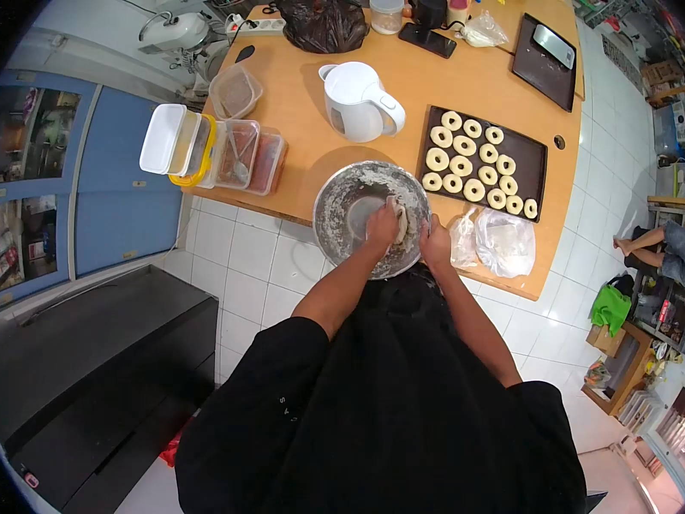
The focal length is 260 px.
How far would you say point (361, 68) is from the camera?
41.0 centimetres

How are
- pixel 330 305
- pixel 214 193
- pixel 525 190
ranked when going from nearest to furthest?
pixel 330 305, pixel 525 190, pixel 214 193

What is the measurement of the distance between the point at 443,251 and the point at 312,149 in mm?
429

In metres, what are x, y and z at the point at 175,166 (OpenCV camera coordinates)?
(-0.376, -0.204, 0.480)

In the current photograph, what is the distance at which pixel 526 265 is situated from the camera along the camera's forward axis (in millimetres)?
597

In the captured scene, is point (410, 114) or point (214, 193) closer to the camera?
point (410, 114)

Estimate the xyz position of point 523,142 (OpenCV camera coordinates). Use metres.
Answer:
(0.495, -0.325, 0.554)

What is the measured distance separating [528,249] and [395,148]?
17.76 inches

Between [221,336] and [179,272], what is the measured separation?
531 mm

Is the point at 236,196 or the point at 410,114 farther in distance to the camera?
the point at 236,196

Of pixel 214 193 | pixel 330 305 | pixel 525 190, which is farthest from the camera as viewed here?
pixel 214 193

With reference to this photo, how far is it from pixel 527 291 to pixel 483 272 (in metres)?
0.167

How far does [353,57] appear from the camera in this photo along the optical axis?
58.8 centimetres

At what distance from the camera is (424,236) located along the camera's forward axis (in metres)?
0.557

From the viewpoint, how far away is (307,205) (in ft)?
2.292

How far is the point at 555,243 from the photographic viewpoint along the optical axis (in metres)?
0.600

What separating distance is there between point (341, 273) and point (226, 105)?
598 millimetres

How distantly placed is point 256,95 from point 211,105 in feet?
0.516

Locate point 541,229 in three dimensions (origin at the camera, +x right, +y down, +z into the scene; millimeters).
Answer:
(563, -84, 591)

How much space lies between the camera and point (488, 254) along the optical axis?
0.602 meters

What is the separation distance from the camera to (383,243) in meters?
0.559

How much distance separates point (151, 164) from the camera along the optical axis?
0.429 metres
